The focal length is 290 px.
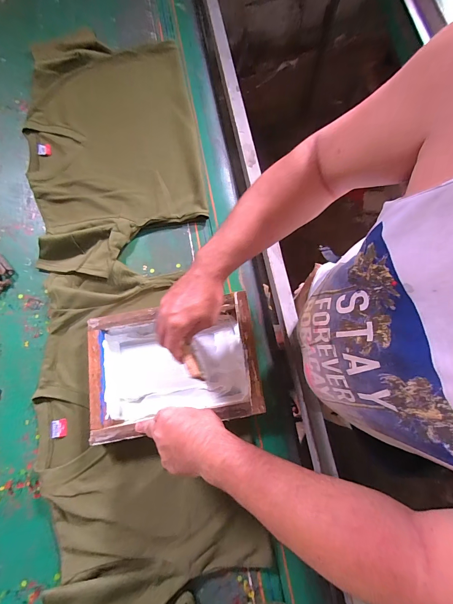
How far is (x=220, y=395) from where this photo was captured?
55.1 centimetres

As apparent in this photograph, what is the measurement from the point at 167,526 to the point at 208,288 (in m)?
0.41

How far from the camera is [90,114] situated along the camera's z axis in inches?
27.86

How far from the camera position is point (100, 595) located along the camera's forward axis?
464 millimetres

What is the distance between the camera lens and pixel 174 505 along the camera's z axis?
1.659 feet

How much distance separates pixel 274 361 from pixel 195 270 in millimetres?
251

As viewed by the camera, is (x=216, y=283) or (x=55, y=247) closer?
(x=216, y=283)

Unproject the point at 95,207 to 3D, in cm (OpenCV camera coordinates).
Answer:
(-29.3, -21.1, 65.5)

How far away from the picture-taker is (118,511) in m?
0.50

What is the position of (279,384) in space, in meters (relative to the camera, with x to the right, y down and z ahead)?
(0.101, 0.159, 0.561)

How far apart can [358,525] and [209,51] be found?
107.8 cm

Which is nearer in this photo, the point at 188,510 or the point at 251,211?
the point at 251,211

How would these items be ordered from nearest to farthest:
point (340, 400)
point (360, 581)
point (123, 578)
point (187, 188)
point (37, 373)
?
1. point (360, 581)
2. point (340, 400)
3. point (123, 578)
4. point (37, 373)
5. point (187, 188)

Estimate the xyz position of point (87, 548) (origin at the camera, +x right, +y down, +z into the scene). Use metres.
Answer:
(-0.230, 0.409, 0.488)

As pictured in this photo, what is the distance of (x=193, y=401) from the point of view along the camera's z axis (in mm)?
552

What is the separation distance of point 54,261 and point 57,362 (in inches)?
8.47

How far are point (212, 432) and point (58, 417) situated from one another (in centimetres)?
35.0

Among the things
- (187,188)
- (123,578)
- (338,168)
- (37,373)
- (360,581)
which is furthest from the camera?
(187,188)

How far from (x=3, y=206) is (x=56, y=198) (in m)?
0.13

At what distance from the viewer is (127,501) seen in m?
0.51

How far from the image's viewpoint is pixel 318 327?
41.5cm

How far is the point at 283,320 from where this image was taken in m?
0.59

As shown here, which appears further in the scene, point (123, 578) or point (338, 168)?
point (123, 578)
